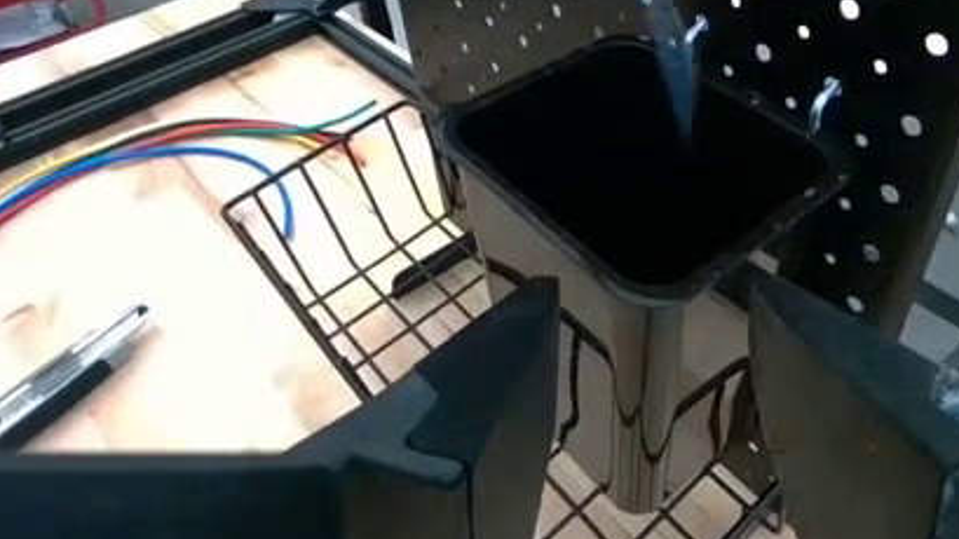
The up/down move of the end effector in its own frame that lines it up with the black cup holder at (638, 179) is 3.7 cm down.
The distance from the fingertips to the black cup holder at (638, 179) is 14.9 cm.
